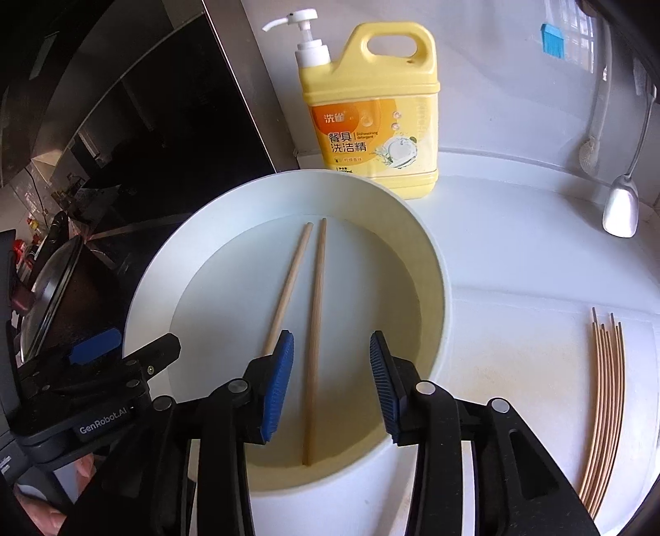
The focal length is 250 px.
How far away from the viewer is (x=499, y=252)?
9.24 inches

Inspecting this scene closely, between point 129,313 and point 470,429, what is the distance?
0.929 ft

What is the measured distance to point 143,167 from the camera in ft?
1.038

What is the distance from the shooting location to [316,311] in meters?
0.216

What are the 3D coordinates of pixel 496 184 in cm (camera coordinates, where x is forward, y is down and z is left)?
(29.3, -14.0, -23.9)

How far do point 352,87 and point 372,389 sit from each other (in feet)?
0.855

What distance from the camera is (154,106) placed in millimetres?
216

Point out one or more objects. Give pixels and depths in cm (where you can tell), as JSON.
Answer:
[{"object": "ladle", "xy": [621, 206]}, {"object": "yellow detergent bottle", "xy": [371, 119], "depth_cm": 21.2}, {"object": "brush", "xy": [591, 136]}, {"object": "white desk", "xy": [515, 255], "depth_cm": 22.8}]

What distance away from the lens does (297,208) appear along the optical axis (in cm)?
28.1

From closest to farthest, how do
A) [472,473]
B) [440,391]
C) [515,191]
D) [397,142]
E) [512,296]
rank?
1. [440,391]
2. [472,473]
3. [512,296]
4. [397,142]
5. [515,191]

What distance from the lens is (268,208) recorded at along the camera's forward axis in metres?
0.284

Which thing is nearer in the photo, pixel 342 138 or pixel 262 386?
pixel 262 386

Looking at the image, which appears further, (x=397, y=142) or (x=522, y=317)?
(x=397, y=142)

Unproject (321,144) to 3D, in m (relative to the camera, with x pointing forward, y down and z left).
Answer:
(0.253, -0.151, 0.011)

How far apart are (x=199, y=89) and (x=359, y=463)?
0.369 metres

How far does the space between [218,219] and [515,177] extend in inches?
16.26

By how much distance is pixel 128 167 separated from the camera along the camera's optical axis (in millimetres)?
319

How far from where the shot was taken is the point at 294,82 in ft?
0.848
